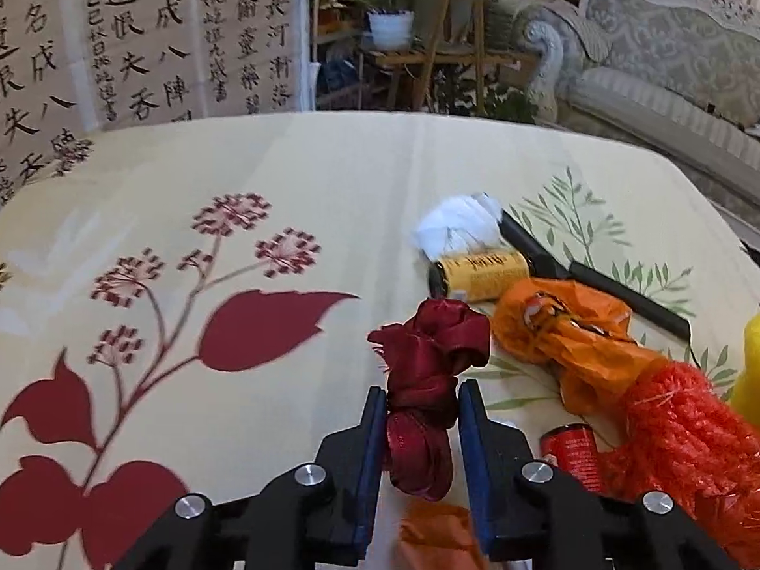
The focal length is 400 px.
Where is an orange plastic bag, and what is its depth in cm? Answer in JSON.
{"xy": [561, 318], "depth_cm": 15.8}
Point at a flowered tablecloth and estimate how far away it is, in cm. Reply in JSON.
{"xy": [188, 227], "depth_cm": 24.0}
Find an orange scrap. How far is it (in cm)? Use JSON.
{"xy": [449, 566], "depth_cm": 11.2}
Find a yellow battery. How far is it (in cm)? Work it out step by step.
Pixel: (482, 271)
Endpoints: (429, 284), (529, 271)
Size in pixels = sqrt((529 - 429)**2 + (284 - 271)**2) = 101 px
Physical size ~ 5.3 cm
Distance = focal length * physical size / size in pixels = 400 * 5.3 / 101 = 21.0 cm
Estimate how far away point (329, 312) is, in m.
0.201
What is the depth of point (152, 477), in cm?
12.8
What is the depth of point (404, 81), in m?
1.381
